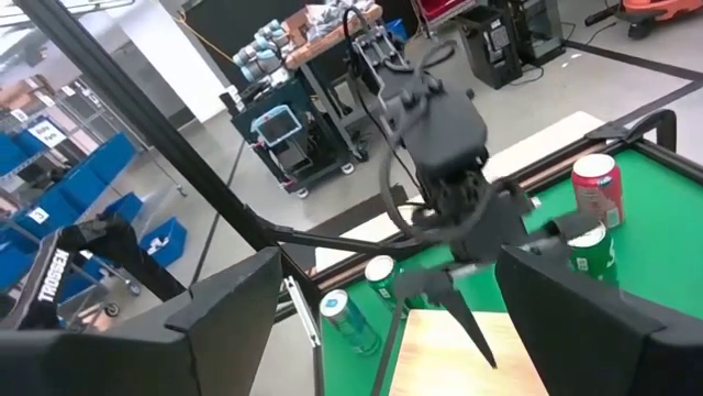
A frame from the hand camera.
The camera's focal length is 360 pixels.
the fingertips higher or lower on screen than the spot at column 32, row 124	Lower
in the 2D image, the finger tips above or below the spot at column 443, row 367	Above
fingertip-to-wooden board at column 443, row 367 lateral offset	Right 9.5 centimeters
